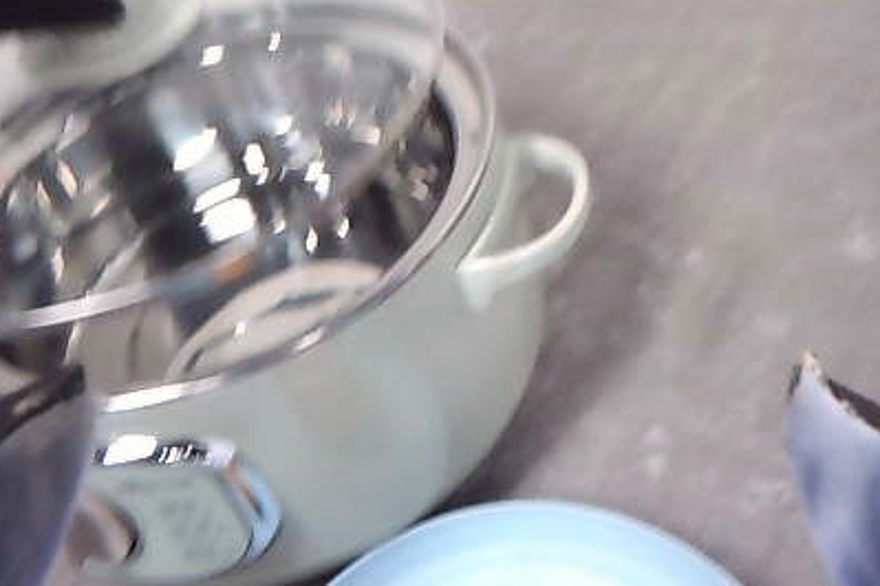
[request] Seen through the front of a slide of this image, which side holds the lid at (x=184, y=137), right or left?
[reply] left
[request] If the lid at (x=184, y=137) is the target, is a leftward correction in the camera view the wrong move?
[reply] no
